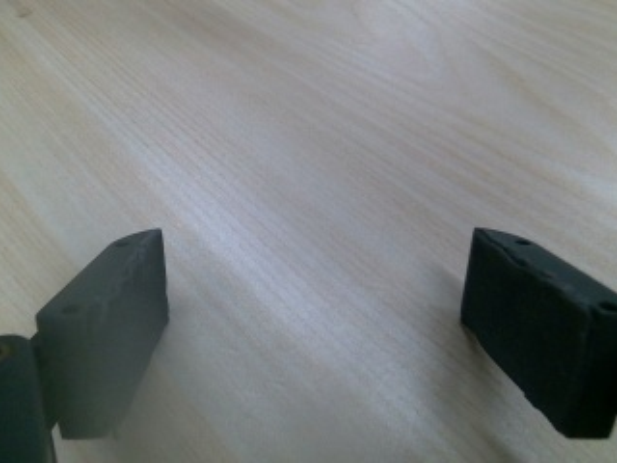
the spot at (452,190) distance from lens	12.7 cm
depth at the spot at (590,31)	16.9 cm
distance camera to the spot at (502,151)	13.6 cm
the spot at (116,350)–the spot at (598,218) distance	13.1 cm
